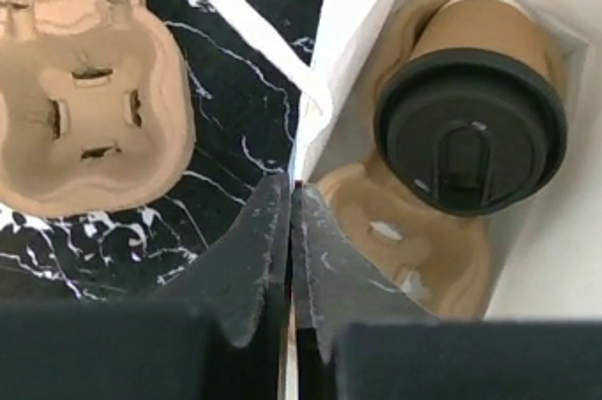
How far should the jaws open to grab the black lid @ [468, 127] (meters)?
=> 0.086 meters
